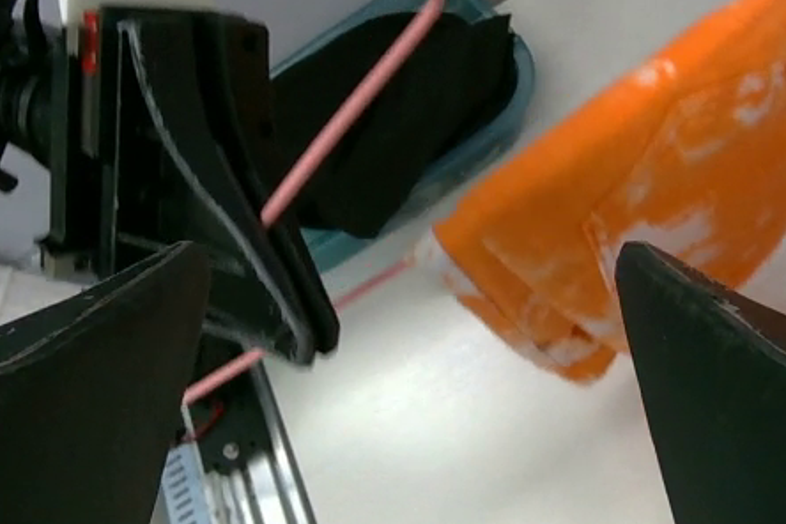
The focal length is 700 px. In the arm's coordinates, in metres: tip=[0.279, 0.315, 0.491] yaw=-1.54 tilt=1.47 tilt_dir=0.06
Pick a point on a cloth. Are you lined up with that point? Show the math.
Cloth: pixel (698, 154)
Spot straight below the gripper: (614, 516)
Gap right in the image: about 0.080 m
Gap up in the image: about 0.102 m
Image right, in the arm's axes = (cos(yaw), sin(yaw)) = (cos(-1.54), sin(-1.54)) = (0.031, -1.000)
Image up, in the arm's axes = (-sin(yaw), cos(yaw)) = (1.000, 0.031)
Move = gap right * image right + gap up * image up = 0.080 * (0.031, -1.000) + 0.102 * (1.000, 0.031) = (0.104, -0.077) m
New position = tip + move = (0.279, 0.315) + (0.104, -0.077) = (0.383, 0.238) m
Length of the move = sqrt(0.104^2 + (-0.077)^2) = 0.129 m
Lined up (within 0.02 m)? 0.129 >= 0.02, so no
